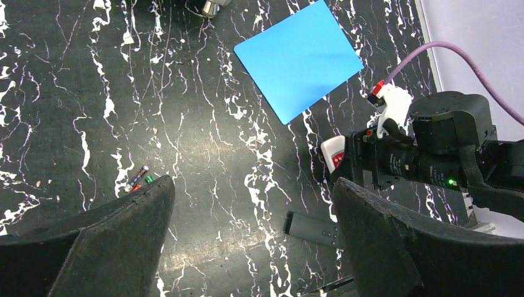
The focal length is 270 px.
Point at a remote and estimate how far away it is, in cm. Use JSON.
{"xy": [319, 231], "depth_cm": 45.7}
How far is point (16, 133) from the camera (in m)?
0.33
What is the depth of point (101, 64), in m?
0.37
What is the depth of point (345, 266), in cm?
48.1
